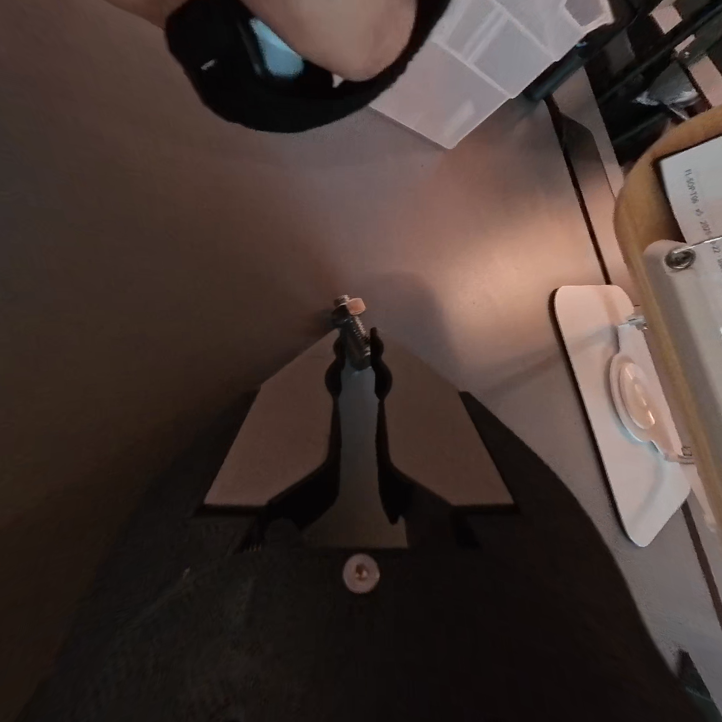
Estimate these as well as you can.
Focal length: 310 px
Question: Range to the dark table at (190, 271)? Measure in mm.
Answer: 129

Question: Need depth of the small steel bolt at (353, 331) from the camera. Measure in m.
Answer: 0.149

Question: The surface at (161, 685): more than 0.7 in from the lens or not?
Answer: Yes.

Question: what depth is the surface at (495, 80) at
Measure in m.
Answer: 0.189

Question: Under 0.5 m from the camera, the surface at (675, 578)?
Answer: Yes.

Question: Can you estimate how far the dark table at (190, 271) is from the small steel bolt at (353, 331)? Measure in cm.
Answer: 7.4

